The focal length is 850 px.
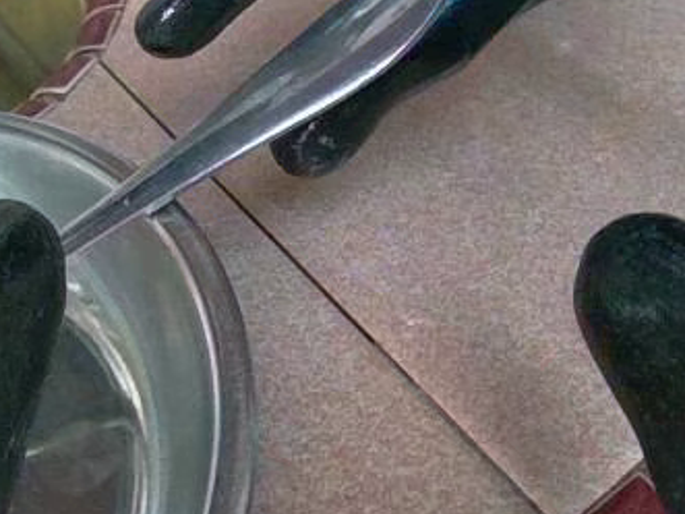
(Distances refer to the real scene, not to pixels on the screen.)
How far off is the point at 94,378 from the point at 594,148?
123mm

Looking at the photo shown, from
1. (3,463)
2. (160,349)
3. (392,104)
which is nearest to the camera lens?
(3,463)

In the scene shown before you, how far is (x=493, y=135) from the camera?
7.86 inches

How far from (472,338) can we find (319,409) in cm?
3.3

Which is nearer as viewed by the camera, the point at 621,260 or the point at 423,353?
the point at 621,260

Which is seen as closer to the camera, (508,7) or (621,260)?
(621,260)

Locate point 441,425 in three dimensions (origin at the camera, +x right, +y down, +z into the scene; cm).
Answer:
(1.7, 3.0, 15.3)

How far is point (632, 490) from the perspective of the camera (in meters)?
0.148

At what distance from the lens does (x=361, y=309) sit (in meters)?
0.168

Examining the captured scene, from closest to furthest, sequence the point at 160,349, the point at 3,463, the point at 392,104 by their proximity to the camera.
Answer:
1. the point at 3,463
2. the point at 160,349
3. the point at 392,104

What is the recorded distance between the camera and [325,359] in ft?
0.526

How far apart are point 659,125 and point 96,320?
0.449 feet

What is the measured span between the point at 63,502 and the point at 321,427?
46 mm

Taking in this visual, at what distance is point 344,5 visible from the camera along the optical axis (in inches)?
6.25

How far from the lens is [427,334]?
165 millimetres

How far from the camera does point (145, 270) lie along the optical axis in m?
0.150

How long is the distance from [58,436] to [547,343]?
92 mm

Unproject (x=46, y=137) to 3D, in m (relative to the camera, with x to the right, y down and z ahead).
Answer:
(-0.059, -0.024, 0.163)

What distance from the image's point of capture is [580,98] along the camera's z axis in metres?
0.209

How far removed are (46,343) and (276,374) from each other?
6.8 cm

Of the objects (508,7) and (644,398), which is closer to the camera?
(644,398)

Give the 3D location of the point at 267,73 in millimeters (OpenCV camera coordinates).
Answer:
(-15, -36, 160)

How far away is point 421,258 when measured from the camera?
0.578ft
